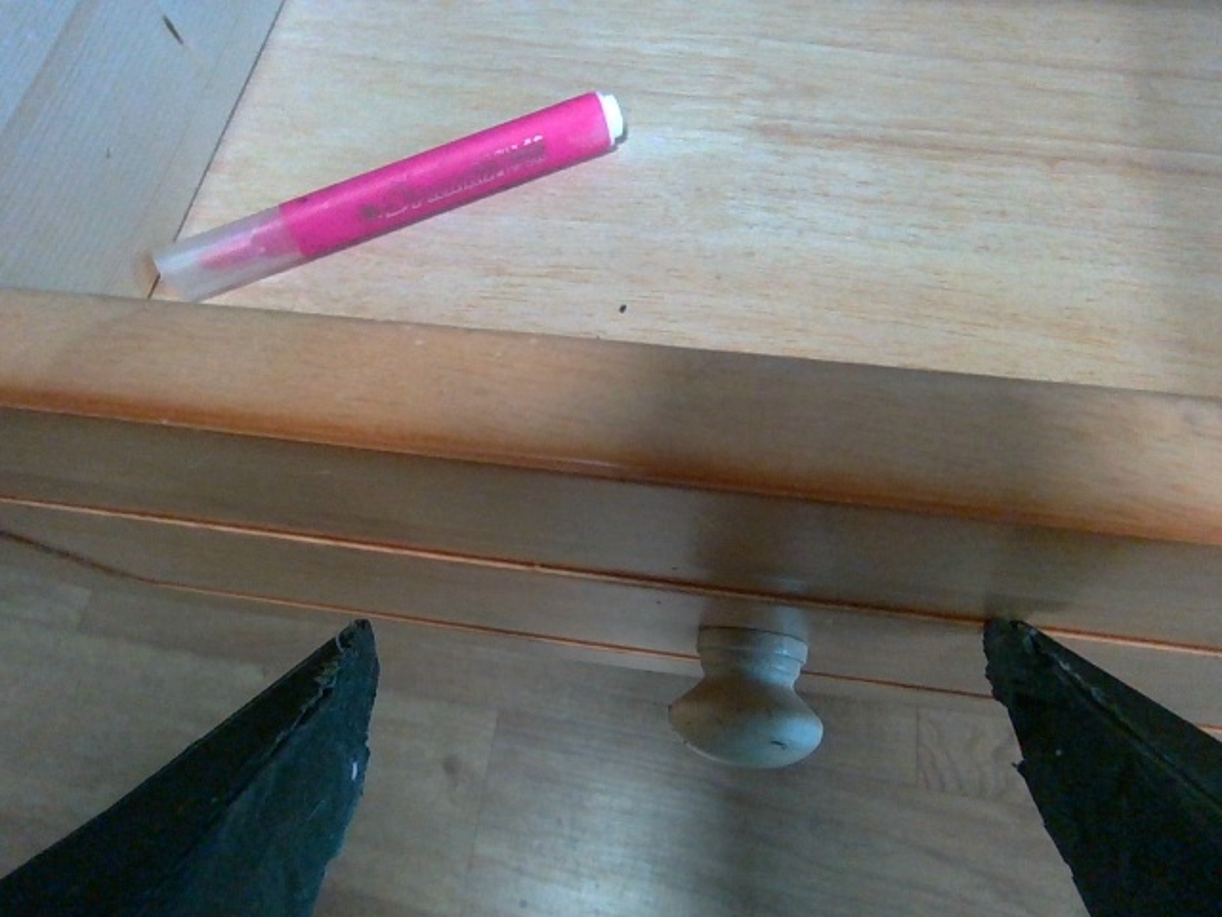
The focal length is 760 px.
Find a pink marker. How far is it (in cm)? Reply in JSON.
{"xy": [249, 249], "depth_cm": 19.7}
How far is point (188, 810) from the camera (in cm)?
6.7
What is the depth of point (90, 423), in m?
0.078
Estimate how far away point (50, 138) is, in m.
0.165
